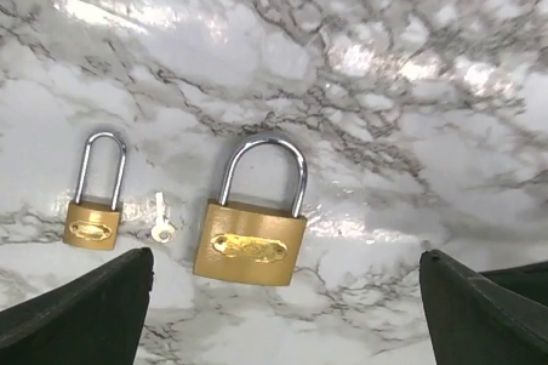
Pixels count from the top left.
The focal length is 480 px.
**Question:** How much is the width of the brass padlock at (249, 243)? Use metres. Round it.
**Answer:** Roughly 0.06 metres.

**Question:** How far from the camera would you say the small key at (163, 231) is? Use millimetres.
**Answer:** Roughly 309 millimetres.

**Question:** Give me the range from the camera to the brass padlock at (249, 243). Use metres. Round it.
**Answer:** Roughly 0.31 metres.

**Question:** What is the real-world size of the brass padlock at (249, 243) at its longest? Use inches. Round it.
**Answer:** Roughly 4 inches.

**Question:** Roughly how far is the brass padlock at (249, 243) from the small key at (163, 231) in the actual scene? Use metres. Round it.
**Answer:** Roughly 0.06 metres.

